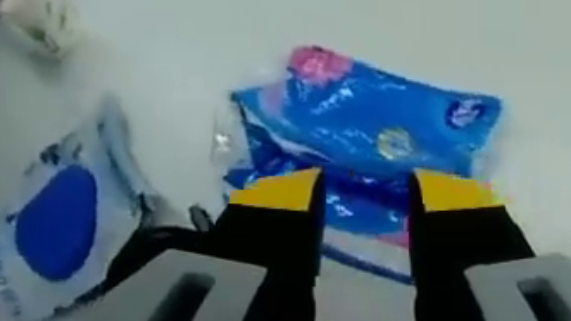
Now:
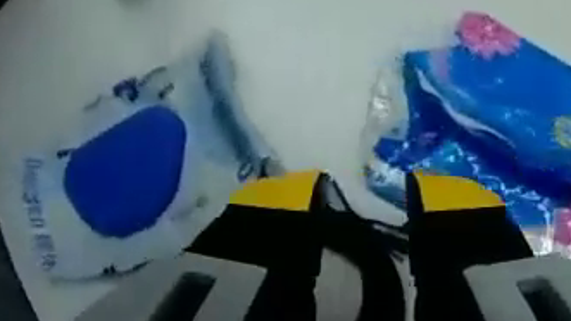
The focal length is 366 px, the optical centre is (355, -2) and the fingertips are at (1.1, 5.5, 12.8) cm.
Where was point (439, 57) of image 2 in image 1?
[271, 92]
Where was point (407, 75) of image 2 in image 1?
[241, 111]
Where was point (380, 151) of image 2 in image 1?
[232, 180]
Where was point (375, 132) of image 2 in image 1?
[223, 164]
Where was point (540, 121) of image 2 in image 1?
[367, 138]
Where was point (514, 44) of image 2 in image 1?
[346, 68]
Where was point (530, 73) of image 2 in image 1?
[361, 93]
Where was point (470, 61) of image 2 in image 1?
[301, 91]
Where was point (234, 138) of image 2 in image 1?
[123, 184]
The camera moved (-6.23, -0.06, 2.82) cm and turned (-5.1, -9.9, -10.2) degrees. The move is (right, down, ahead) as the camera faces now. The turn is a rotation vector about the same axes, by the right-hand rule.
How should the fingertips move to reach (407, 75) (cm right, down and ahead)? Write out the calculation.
Match in image 1: (241, 111)
Lens distortion: too large to triangulate
Depth ≈ 16.8 cm
Right of the camera = (x - centre x) · depth / focal length = (407 - 355) · 16.8 / 366 = 2.4 cm
Down from the camera = (y - centre y) · depth / focal length = (75 - (-2)) · 16.8 / 366 = 3.5 cm
Offset = (right, down, depth) - fingertips = (2.4, 3.5, 16.8) - (1.1, 5.5, 12.8) = (1.3, -2.0, 4.0) cm
If I closed now, would that point be between the fingertips? no
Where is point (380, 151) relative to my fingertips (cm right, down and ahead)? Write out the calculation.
Match in image 1: (232, 180)
Lens distortion: too large to triangulate
Depth ≈ 16.2 cm
Right of the camera ≈ 1.2 cm
Down from the camera ≈ 7.2 cm
Offset = (right, down, depth) - fingertips = (1.2, 7.2, 16.2) - (1.1, 5.5, 12.8) = (0.1, 1.7, 3.4) cm
If I closed now, would that point be between the fingertips? no
